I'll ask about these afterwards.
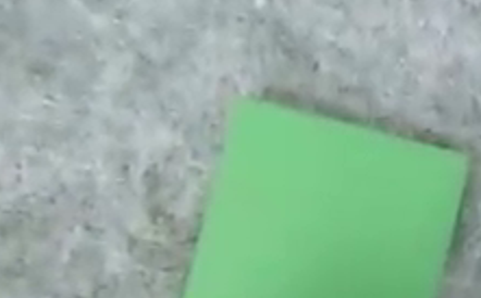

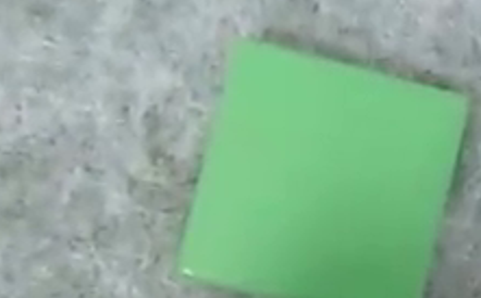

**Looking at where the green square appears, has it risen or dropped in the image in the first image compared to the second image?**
Dropped.

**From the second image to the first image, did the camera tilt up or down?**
Up.

